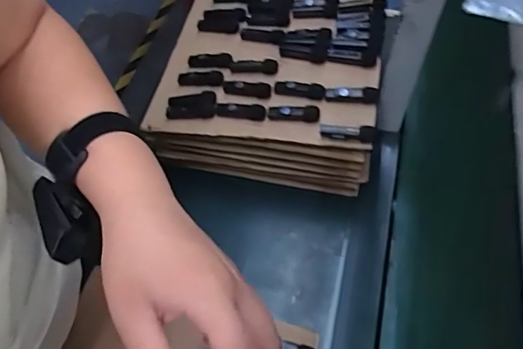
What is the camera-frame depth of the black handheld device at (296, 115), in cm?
59.4
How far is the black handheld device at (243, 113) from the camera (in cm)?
61.4
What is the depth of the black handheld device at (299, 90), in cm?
61.7
